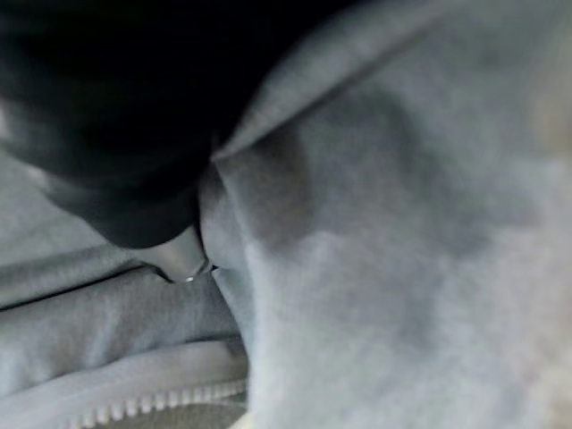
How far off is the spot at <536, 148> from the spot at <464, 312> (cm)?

4.2

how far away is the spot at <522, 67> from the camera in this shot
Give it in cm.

6.4

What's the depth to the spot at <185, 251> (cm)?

8.3

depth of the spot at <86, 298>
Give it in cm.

9.5

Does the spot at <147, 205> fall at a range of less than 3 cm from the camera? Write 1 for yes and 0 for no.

0

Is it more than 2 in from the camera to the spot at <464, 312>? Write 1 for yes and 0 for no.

1

